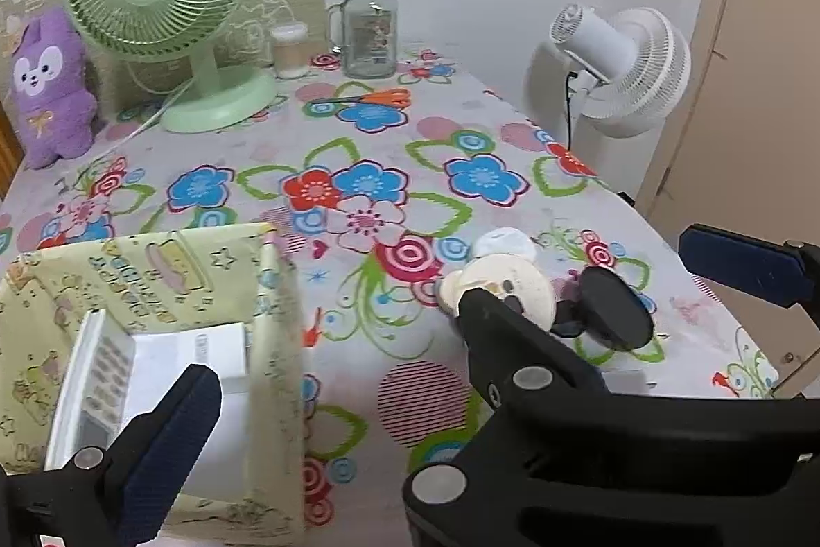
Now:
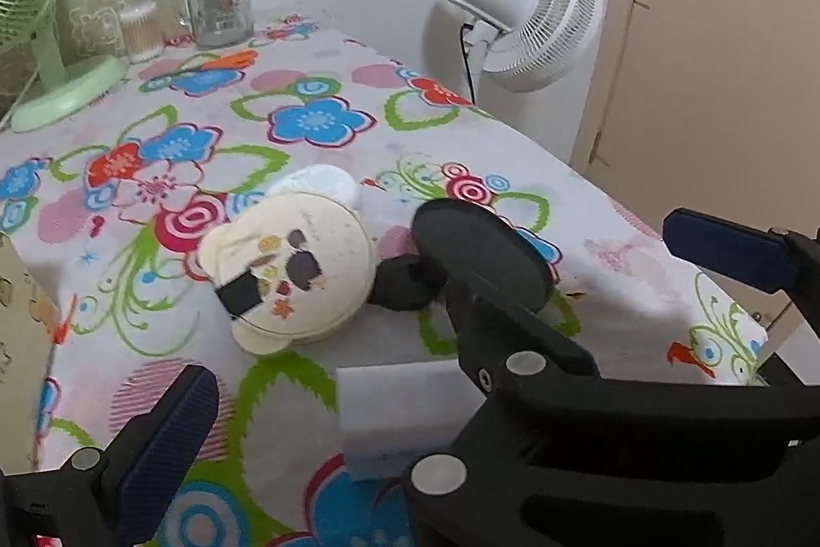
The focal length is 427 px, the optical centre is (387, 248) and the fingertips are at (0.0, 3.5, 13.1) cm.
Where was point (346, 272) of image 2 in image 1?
[539, 312]
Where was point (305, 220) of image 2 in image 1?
[512, 274]
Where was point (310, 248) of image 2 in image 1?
[516, 293]
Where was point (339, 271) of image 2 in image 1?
[534, 311]
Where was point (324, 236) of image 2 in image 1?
[525, 286]
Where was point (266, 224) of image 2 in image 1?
[488, 274]
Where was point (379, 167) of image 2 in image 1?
[539, 228]
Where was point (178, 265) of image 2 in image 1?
[406, 292]
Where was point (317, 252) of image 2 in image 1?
[521, 297]
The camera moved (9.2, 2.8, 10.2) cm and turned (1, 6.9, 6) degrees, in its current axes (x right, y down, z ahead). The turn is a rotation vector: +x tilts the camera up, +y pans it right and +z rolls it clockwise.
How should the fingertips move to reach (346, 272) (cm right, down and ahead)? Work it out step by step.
Same point in image 1: (539, 312)
Lens distortion: too large to triangulate
Depth by eye ≈ 18.5 cm
Right of the camera = (x - centre x) * depth / focal length = (346 - 387) * 18.5 / 427 = -1.8 cm
Down from the camera = (y - centre y) * depth / focal length = (272 - 248) * 18.5 / 427 = 1.0 cm
Offset = (right, down, depth) - fingertips = (-1.8, 1.0, 18.5) - (0.0, 3.5, 13.1) = (-1.8, -2.5, 5.4) cm
Between the fingers? no
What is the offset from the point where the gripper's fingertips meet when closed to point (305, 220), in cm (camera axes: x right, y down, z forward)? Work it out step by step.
Same point in image 1: (512, 274)
Lens distortion: small
Corrected for the turn = (512, 274) rotated by (-1, -6.9, -6) degrees = (460, 270)
Shift in x = 460 - 305 = 155 px
Pixels from centre = 460 - 387 = 73 px
Depth = (focal length * move right - pixels from centre * move ahead) / shift = (427 * 9.2 - 73 * 10.2) / 155 = (3928.4 - 744.6) / 155 = 3183.8 / 155 = 20.5 cm
Right of the camera = (x - centre x) * depth / focal length = (305 - 387) * 20.5 / 427 = -3.9 cm
Down from the camera = (y - centre y) * depth / focal length = (220 - 248) * 20.5 / 427 = -1.3 cm
Offset = (right, down, depth) - fingertips = (-3.9, -1.3, 20.5) - (0.0, 3.5, 13.1) = (-3.9, -4.8, 7.4) cm
Between the fingers? no
